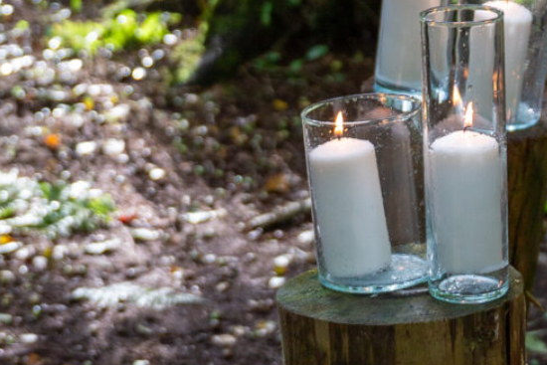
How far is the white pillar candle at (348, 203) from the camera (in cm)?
256.8
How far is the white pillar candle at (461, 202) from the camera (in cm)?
253.5
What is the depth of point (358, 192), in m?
2.592
